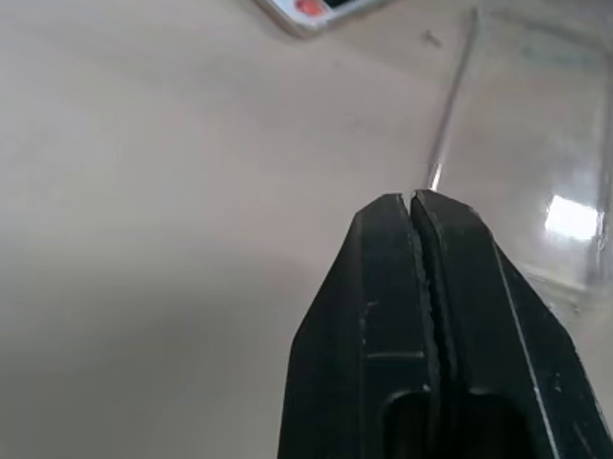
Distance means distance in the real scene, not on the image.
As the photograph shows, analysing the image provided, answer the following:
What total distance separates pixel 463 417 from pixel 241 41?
0.558 feet

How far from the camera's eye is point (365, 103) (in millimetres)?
193

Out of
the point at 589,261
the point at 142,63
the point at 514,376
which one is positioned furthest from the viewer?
the point at 142,63

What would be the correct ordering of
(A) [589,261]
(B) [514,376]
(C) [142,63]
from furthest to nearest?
(C) [142,63]
(A) [589,261]
(B) [514,376]

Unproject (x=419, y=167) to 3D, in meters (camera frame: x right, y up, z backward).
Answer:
(0.035, 0.019, -0.180)

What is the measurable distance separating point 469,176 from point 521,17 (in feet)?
0.28

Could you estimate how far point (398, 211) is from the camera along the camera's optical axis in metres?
0.08

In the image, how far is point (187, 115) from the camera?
0.605ft

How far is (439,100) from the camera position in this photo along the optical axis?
196 mm

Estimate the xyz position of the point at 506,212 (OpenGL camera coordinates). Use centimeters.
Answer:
(5.9, 0.5, -17.2)

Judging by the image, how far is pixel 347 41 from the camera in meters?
0.21

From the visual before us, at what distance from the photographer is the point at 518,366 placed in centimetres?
6.0

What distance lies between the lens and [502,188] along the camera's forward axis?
177mm

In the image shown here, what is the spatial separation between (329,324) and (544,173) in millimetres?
138

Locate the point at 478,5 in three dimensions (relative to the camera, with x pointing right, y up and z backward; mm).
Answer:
(67, 88, -223)

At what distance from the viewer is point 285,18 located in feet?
0.69

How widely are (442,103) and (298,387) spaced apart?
0.15 metres

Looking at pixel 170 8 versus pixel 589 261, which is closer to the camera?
pixel 589 261

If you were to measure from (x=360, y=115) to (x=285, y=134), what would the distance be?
0.085ft

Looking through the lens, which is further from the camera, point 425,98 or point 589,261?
point 425,98

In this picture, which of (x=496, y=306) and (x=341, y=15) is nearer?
(x=496, y=306)

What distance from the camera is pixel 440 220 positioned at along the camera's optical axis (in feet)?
0.26
